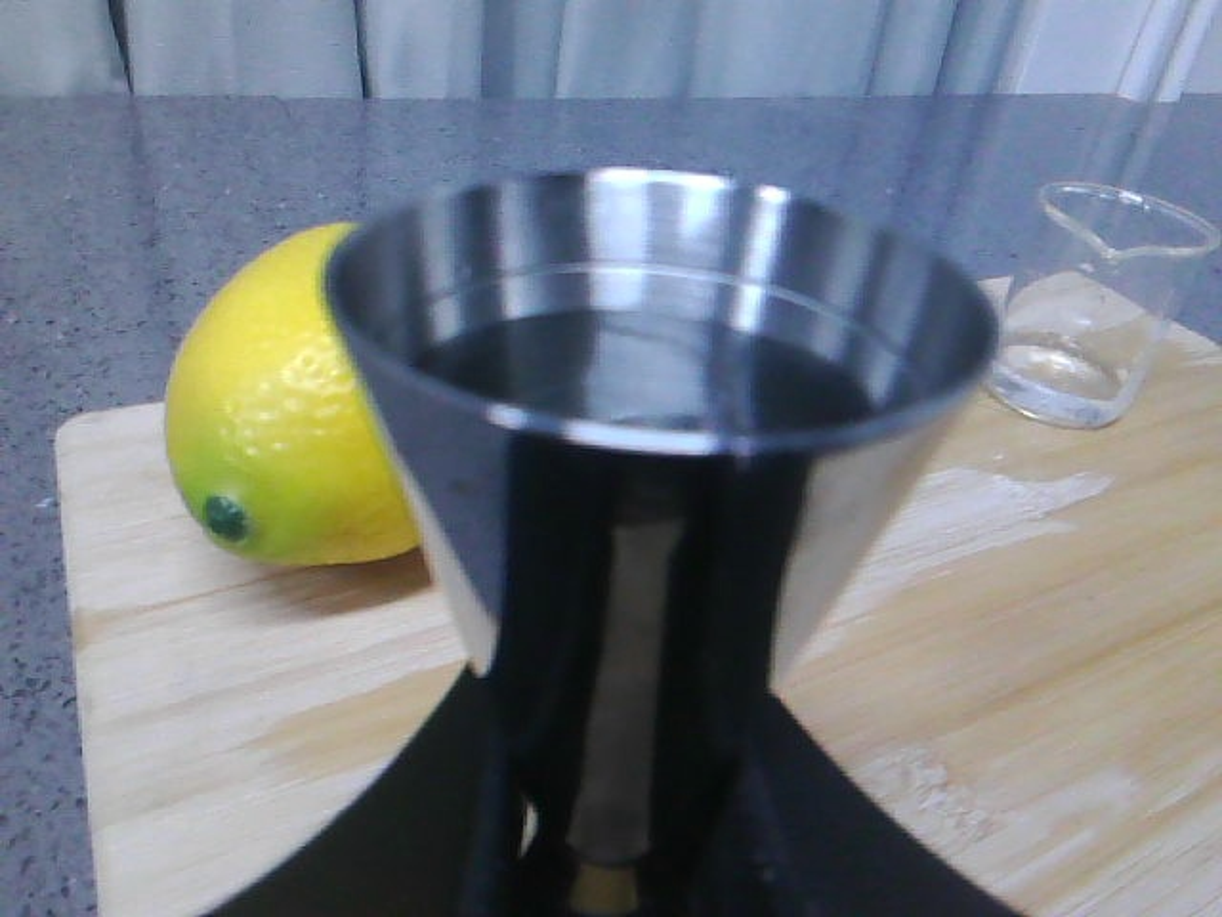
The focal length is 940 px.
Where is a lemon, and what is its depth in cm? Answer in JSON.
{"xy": [281, 467], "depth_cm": 16.1}
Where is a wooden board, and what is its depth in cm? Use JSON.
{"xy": [1012, 677], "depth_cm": 20.1}
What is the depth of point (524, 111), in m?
0.56
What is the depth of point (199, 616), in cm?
18.2
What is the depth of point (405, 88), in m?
0.55
